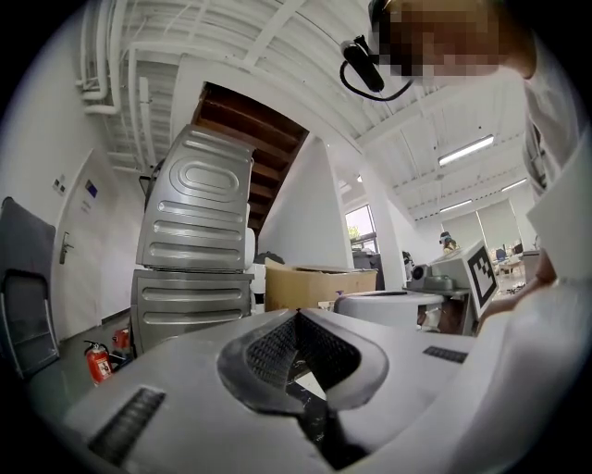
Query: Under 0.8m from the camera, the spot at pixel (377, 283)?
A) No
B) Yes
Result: A
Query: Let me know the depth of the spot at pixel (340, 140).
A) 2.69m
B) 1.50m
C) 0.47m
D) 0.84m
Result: B
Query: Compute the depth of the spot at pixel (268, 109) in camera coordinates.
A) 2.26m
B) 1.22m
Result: B
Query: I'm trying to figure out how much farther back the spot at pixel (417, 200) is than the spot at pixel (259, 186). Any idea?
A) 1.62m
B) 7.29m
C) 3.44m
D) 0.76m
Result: A
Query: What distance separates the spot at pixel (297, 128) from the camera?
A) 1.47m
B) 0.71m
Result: A
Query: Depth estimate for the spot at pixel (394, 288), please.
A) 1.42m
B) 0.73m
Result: A
